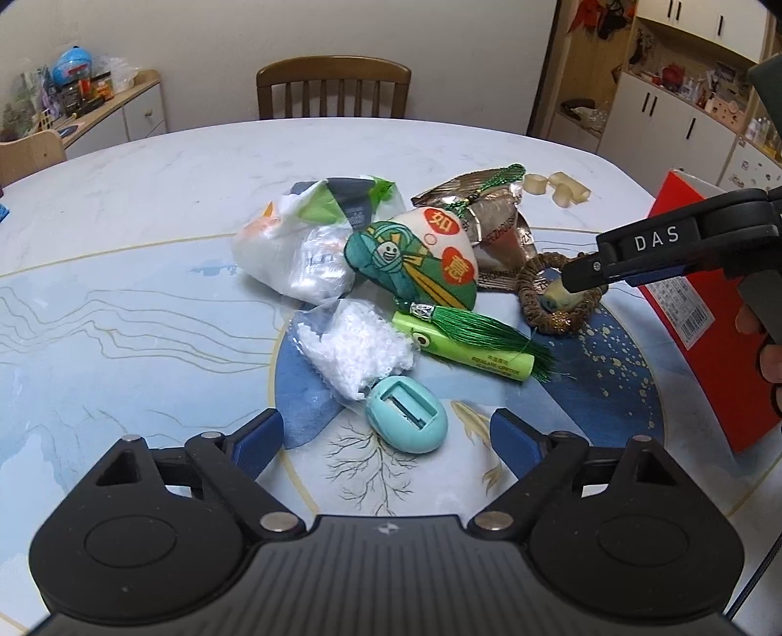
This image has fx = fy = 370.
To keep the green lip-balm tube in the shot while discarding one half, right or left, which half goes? Left.
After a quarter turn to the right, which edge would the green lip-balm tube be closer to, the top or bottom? Bottom.
